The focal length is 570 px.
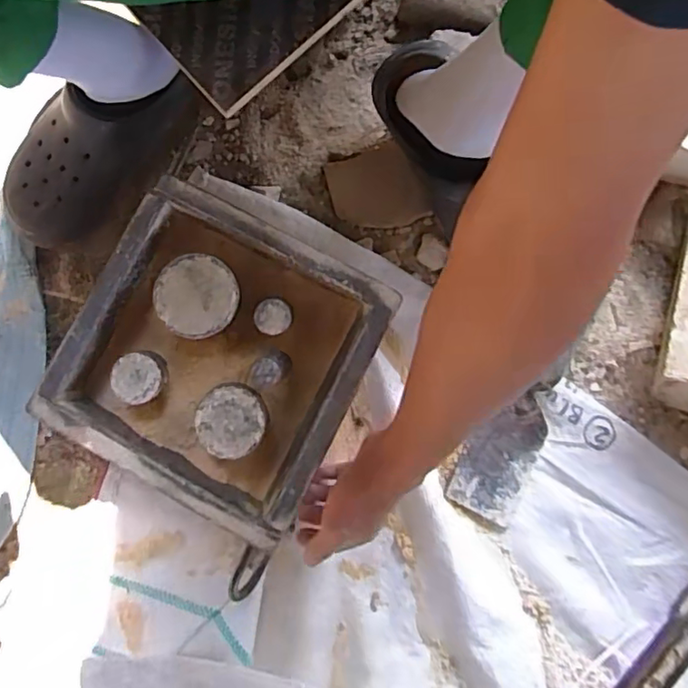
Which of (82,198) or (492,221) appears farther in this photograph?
(82,198)

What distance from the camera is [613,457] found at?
0.643 m

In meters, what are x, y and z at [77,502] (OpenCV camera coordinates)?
(-0.275, 0.155, 0.584)

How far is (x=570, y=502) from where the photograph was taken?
0.644 m

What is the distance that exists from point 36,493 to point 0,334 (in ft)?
0.543

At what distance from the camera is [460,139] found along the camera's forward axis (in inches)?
18.50

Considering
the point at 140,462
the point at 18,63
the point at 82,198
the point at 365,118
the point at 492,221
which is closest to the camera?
the point at 492,221

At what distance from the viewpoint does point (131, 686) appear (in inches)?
21.61

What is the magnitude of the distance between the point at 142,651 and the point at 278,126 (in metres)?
0.532

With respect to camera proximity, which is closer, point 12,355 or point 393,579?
point 12,355

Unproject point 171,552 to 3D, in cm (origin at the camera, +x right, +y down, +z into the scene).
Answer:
(-17.8, 19.8, 59.9)

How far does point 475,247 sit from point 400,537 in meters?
0.393

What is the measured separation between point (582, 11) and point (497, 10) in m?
0.433

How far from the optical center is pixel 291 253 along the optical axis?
1.608 ft

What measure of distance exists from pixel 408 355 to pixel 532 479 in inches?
6.50

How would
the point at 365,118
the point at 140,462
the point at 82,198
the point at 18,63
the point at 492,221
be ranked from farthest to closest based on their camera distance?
the point at 365,118 > the point at 82,198 > the point at 140,462 > the point at 18,63 > the point at 492,221

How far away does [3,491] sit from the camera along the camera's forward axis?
1.861 ft

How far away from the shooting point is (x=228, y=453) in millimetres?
486

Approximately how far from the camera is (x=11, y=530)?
1.879ft

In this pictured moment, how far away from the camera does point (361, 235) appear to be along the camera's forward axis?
61.1 cm

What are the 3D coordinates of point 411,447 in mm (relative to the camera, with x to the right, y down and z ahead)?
(40, 64, 432)

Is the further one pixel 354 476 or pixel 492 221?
pixel 354 476

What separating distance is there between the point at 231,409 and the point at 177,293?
108mm
